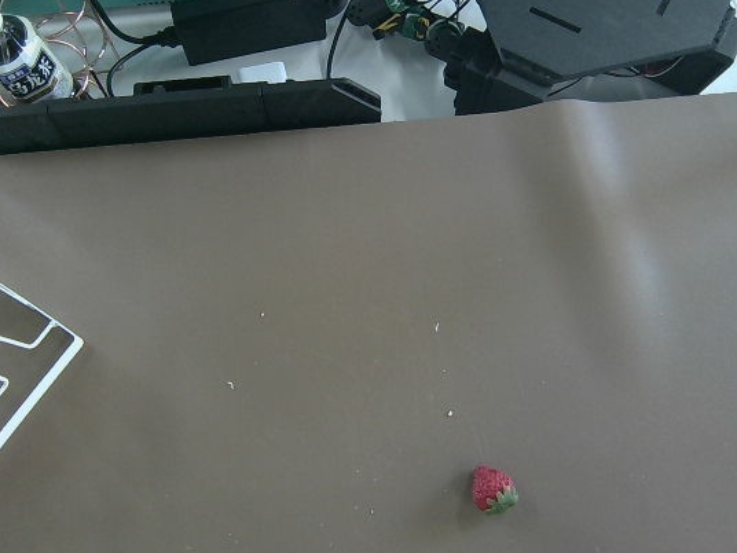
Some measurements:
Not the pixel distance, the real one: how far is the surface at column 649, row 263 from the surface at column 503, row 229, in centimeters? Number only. 12.9
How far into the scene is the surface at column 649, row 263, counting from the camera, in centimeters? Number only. 56.1
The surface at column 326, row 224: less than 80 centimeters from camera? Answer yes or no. yes
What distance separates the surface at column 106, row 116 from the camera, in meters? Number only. 0.557
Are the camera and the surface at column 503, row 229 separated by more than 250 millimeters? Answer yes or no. yes
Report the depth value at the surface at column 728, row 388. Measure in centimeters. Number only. 52.5
